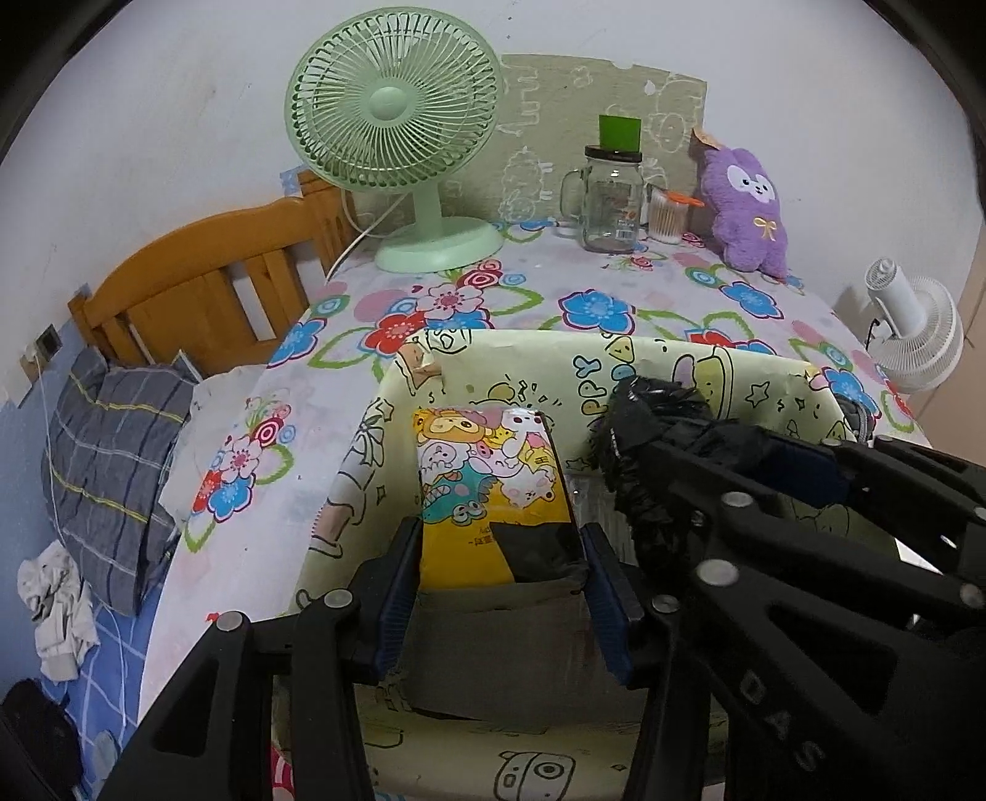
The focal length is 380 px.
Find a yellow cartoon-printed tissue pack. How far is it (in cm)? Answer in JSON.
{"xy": [498, 518], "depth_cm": 10.5}
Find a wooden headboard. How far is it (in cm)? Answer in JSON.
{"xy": [207, 318], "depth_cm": 60.8}
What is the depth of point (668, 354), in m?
0.144
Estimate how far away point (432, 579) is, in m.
0.092
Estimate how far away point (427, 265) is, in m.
0.420
